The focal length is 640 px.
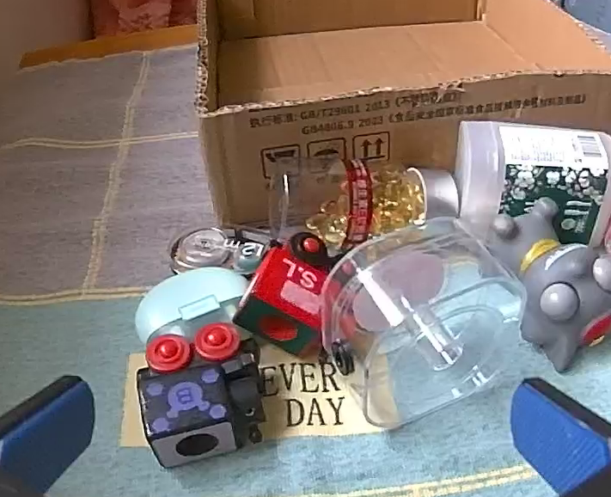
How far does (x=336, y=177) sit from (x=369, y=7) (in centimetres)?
28.5

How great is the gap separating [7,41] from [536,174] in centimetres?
62.5

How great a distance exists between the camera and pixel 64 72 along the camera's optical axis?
52.8 centimetres

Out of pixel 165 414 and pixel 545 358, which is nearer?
pixel 165 414

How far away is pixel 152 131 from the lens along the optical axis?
447mm

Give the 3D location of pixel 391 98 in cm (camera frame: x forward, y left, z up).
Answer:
(31.8, -4.4, 7.6)

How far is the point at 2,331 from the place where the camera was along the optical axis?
0.309 metres

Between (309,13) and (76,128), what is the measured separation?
0.222m

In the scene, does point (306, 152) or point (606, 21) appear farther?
point (606, 21)

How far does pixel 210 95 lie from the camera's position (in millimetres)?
359

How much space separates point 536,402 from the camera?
0.132 metres

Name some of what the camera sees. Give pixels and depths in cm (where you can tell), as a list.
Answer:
- red cube (285, 299): 26.9 cm
- capsule jar (362, 199): 30.7 cm
- white bottle (539, 174): 29.9 cm
- clear plastic tub (418, 320)

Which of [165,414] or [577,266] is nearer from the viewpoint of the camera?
[165,414]

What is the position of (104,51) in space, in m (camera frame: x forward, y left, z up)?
(0.564, 0.190, 0.185)

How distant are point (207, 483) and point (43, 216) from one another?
0.704 feet

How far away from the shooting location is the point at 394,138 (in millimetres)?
334

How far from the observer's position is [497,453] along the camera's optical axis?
248 mm

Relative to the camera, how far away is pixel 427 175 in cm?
32.4
